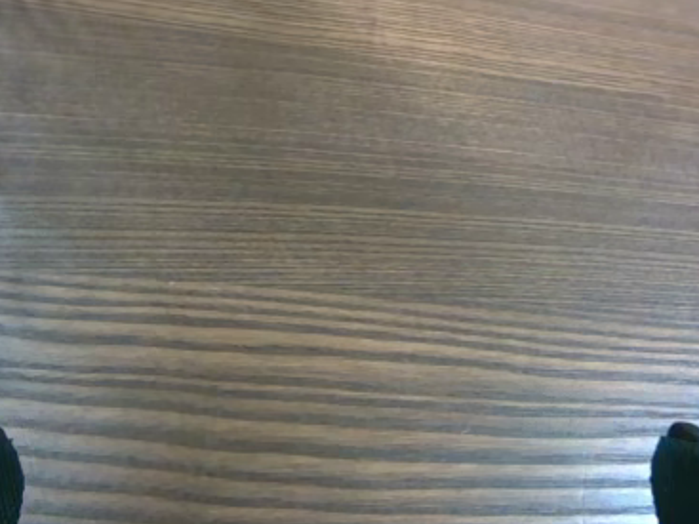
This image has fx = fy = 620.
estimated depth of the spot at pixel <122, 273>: 204 millimetres.
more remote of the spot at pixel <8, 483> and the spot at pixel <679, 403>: The spot at pixel <679, 403>.
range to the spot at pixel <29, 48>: 238 millimetres.
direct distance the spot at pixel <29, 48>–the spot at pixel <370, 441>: 197 millimetres.
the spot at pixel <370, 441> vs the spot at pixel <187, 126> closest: The spot at pixel <370, 441>.
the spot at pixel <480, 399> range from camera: 213 millimetres.
